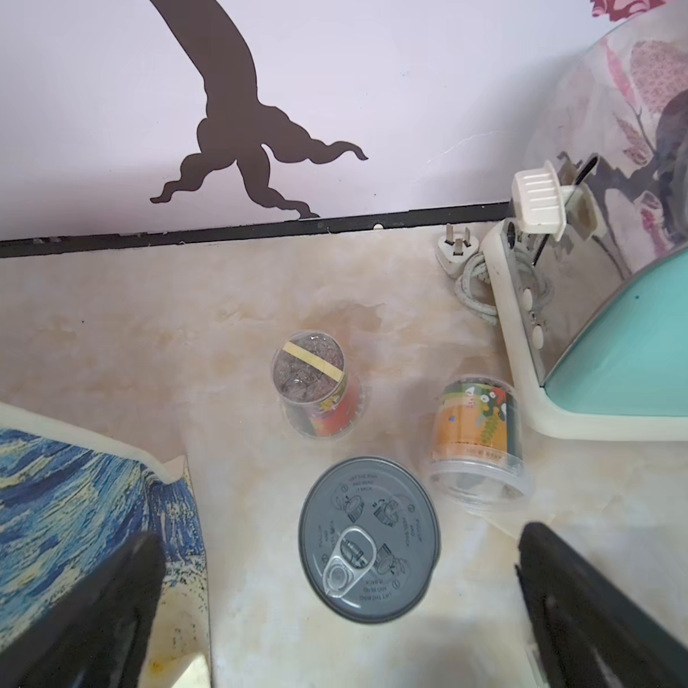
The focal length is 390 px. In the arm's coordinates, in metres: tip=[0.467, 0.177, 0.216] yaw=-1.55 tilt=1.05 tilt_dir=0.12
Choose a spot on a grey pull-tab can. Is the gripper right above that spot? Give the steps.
Grey pull-tab can: at (370, 539)
Spot straight below the gripper: (384, 582)
Gap right in the picture ≈ -0.007 m
Gap up in the picture ≈ 0.018 m
Picture right, in the arm's axes = (cos(yaw), sin(yaw)) = (cos(-1.55), sin(-1.55)) = (0.021, -1.000)
Picture up, in the arm's axes = (-sin(yaw), cos(yaw)) = (1.000, 0.021)
Move = gap right × picture right + gap up × picture up = -0.007 × (0.021, -1.000) + 0.018 × (1.000, 0.021) = (0.018, 0.007) m
Target = tip + move = (0.467, 0.177) + (0.018, 0.007) = (0.485, 0.184) m
Length of the move = √(0.018² + 0.007²) = 0.019 m
Lined up (within 0.02 m)? 0.019 < 0.02, so yes
